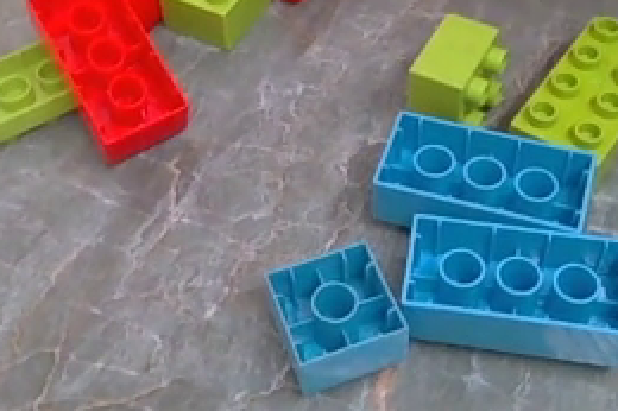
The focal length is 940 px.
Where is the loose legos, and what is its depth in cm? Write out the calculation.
Location: (502, 169)
Endpoints: (379, 163), (587, 210)
Apparent span = √((587 − 379)² + (210 − 163)²) = 213 px
Real span ≈ 6.5 cm
Depth = focal length × real span / apparent span = 940 × 6.5 / 213 = 28.7 cm
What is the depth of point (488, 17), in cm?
36.6
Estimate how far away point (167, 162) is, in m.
0.33
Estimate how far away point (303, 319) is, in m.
0.27
